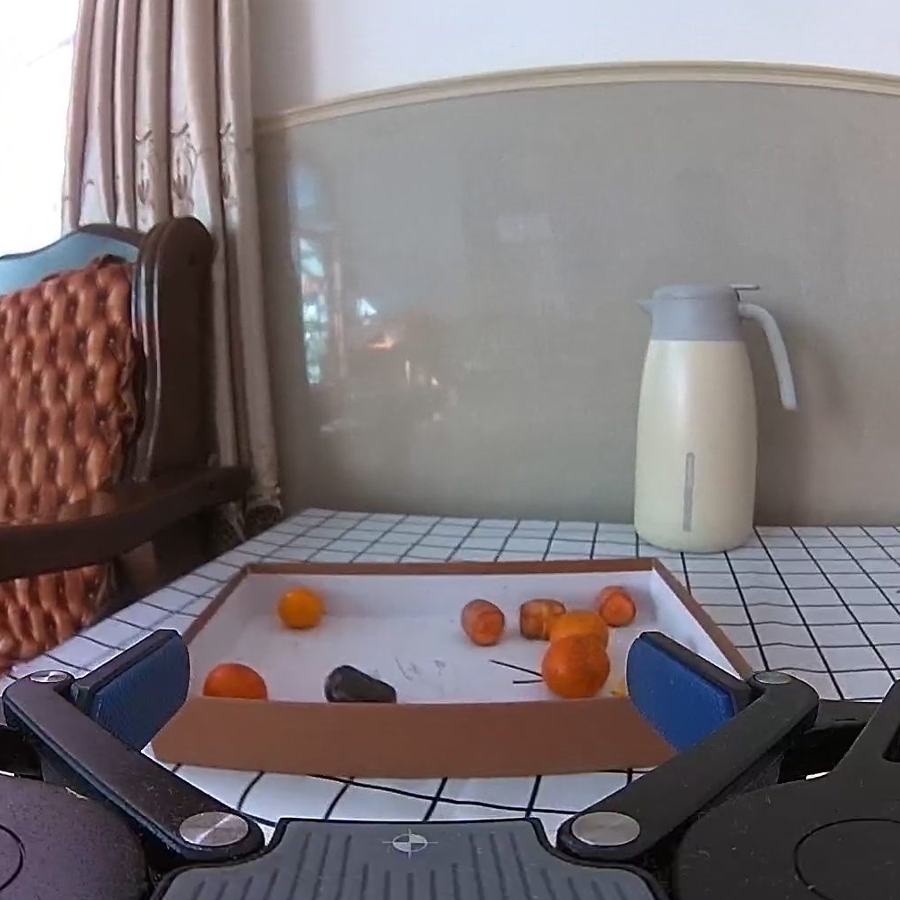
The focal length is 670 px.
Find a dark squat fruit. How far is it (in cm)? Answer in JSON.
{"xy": [348, 683], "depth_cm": 37.2}
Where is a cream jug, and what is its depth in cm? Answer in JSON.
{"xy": [695, 469], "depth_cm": 62.3}
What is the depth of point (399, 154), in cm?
80.8
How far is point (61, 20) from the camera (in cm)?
105.5
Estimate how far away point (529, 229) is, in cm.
77.5
